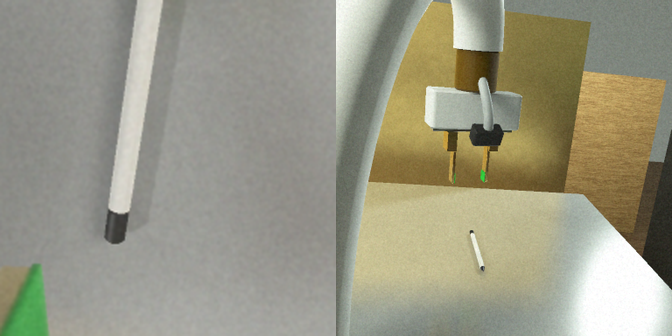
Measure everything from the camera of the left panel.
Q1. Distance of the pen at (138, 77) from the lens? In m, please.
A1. That's 0.199 m.

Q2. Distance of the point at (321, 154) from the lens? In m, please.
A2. That's 0.212 m.

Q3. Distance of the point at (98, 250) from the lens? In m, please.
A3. That's 0.235 m.

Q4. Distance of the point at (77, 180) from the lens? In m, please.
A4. That's 0.223 m.

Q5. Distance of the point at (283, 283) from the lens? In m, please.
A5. That's 0.235 m.

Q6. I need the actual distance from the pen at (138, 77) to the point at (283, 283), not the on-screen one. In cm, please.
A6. I get 9.7 cm.

